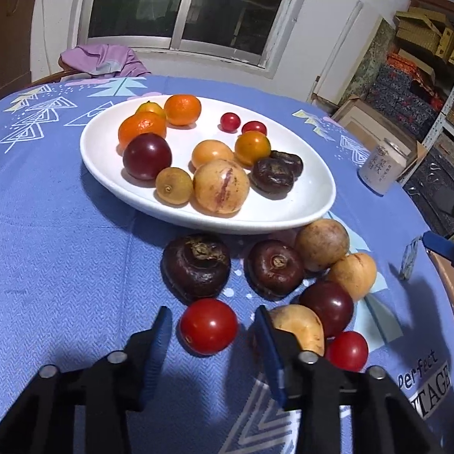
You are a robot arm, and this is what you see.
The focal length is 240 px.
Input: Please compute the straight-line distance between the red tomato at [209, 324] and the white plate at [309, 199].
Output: ~164 mm
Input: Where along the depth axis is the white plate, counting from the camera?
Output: ~214 mm
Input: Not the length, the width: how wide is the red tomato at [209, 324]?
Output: ~29 mm
